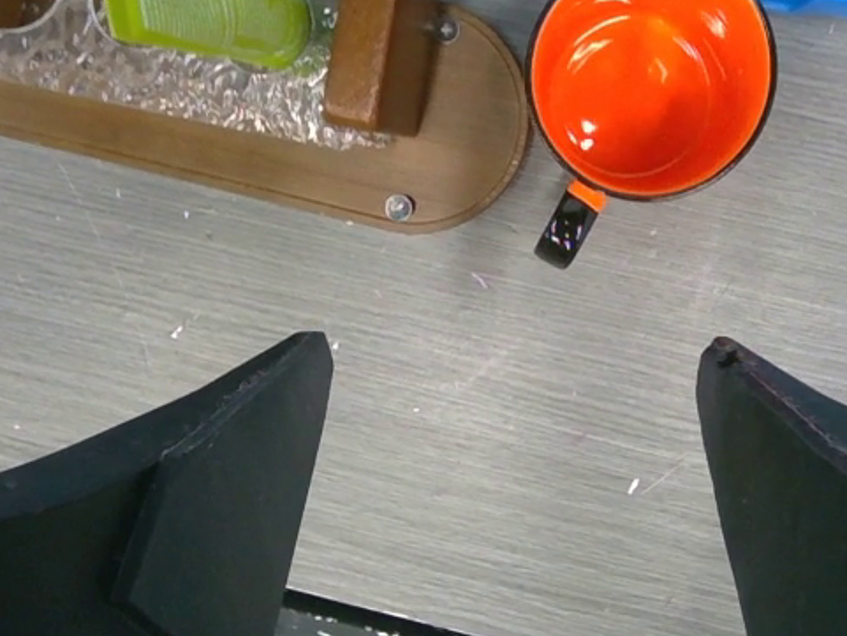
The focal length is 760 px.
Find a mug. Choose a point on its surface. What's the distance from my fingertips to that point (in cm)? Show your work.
Where the fingertips would meet: pixel (506, 354), depth ≈ 14.9 cm
Mug: pixel (654, 50), depth ≈ 29.4 cm
Forward = object depth - fingertip depth = 29.4 - 14.9 = 14.5 cm
Right of the fingertips ≈ 5.4 cm
Down from the fingertips ≈ -10.0 cm
Distance = √(forward² + right² + down²) = √(14.5² + 5.4² + (-10.0)²) = 18.4 cm
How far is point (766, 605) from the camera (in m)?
0.11
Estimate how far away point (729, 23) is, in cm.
27.3
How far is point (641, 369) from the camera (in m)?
0.36
